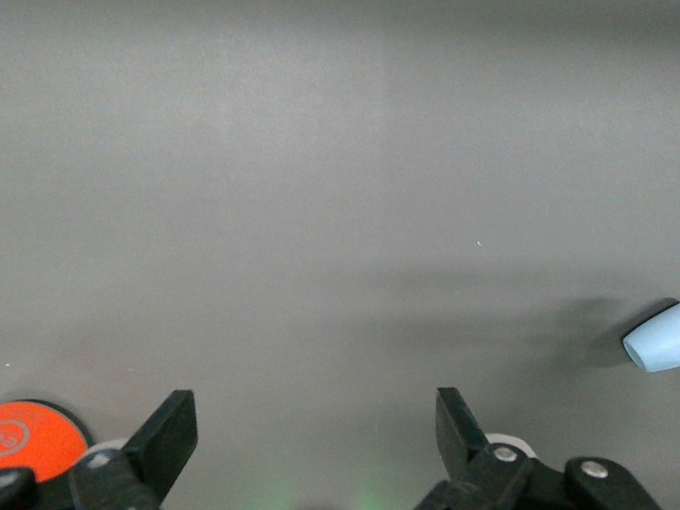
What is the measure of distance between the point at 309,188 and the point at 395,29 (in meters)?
0.230

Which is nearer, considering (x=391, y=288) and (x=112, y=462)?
(x=112, y=462)

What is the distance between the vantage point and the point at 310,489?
0.669m

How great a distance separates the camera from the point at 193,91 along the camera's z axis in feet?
1.760

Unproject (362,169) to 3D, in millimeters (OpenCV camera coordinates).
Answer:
(26, -122, 558)

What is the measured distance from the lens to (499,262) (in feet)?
1.922

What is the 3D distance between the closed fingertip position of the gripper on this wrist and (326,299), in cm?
43.3

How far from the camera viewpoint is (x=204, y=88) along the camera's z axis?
536 millimetres

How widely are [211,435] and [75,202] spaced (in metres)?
0.401

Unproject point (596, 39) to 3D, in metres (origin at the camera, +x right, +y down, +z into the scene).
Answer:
(0.324, -0.281, 0.522)

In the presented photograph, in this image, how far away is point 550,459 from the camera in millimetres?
657

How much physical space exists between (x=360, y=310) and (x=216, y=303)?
21.1 cm

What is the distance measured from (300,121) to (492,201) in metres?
0.283

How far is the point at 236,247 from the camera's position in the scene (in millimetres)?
581

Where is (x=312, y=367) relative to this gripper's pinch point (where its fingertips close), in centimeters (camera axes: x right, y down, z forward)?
(-3.6, 10.0, 45.7)

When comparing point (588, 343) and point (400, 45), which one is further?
point (588, 343)

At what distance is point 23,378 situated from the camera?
2.056 ft

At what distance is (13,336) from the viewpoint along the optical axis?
0.612 metres

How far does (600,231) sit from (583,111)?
0.546 feet

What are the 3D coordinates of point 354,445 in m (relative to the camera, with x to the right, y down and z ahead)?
(0.017, 0.295, 0.651)

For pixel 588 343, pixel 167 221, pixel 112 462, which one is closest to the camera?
pixel 112 462

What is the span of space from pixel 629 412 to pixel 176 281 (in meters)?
0.720

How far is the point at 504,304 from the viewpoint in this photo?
59.9 centimetres

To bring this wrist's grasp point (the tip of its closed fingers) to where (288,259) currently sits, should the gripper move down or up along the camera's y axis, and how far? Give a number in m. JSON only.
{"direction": "up", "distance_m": 0.062}

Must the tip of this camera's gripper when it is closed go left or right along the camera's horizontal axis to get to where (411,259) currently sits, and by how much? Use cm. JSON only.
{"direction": "right", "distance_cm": 10.7}

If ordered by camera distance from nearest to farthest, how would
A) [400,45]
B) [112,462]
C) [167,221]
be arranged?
[112,462], [400,45], [167,221]

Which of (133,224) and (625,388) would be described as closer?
(133,224)
